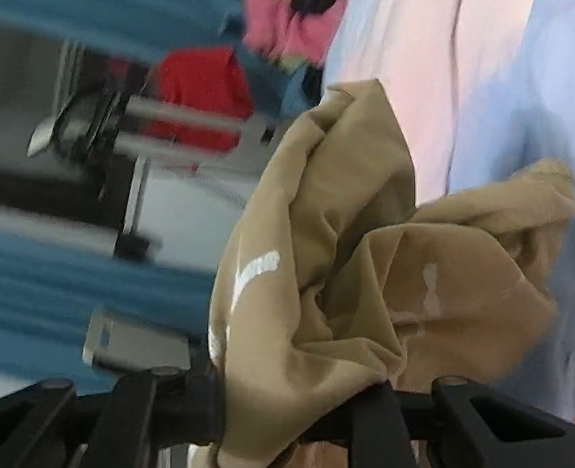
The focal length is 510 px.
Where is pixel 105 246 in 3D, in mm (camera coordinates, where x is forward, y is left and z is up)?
(1793, 673, -46)

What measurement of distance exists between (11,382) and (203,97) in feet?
5.005

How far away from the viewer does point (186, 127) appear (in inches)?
51.68

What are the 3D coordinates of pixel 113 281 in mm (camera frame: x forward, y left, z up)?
(1746, 628, -171)

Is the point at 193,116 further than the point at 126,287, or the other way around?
the point at 126,287

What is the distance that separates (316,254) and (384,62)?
374 mm

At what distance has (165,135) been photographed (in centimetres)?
130.4

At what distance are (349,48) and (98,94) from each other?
2.878 feet

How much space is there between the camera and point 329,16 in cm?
110.8

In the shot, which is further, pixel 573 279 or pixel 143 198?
pixel 143 198

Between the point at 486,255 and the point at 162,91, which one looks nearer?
the point at 486,255

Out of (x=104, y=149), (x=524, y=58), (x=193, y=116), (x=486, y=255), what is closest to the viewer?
(x=486, y=255)

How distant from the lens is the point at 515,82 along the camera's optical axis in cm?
31.1

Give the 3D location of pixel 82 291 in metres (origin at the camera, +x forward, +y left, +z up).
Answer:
(1.754, 0.755, -0.217)

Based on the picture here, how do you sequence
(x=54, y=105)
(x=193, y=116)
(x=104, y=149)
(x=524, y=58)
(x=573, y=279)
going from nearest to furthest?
1. (x=573, y=279)
2. (x=524, y=58)
3. (x=104, y=149)
4. (x=193, y=116)
5. (x=54, y=105)

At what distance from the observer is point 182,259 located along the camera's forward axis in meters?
1.870

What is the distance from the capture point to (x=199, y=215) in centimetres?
179.6

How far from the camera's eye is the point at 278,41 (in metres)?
1.247

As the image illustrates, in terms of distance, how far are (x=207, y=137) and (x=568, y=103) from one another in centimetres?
115.9

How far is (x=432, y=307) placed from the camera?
136 millimetres

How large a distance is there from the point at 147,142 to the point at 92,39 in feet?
1.722

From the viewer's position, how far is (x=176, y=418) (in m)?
0.087

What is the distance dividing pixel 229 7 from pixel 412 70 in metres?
1.122
